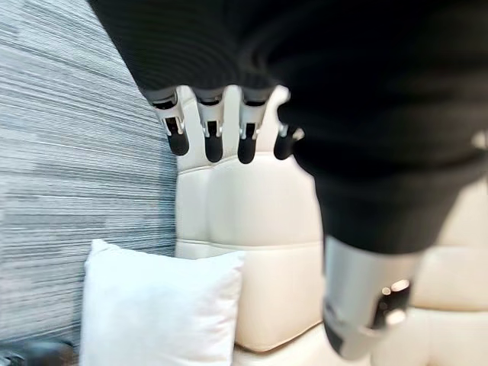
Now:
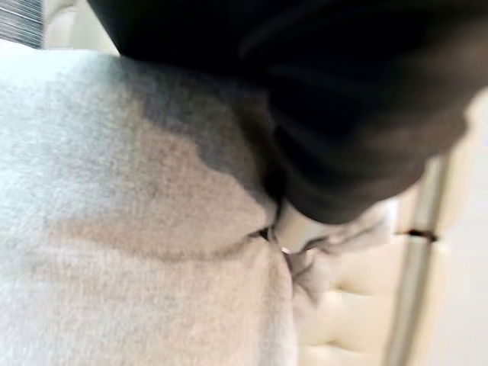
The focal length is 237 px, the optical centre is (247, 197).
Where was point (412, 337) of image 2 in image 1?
out of view
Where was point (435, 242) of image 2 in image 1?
out of view
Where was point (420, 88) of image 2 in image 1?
on the gripper
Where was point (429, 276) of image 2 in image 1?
out of view
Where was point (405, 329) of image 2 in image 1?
out of view
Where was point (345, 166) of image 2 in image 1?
on the gripper
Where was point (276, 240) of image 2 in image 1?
out of view
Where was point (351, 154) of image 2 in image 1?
on the gripper
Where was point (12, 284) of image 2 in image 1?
out of view
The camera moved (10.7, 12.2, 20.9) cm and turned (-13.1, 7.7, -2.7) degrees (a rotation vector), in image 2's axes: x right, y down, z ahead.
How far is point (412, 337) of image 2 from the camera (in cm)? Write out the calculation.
Same point in image 1: out of view, so can't triangulate
Depth: about 79.9 cm
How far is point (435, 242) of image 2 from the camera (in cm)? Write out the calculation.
Same point in image 1: out of view, so can't triangulate
Depth: about 74.9 cm
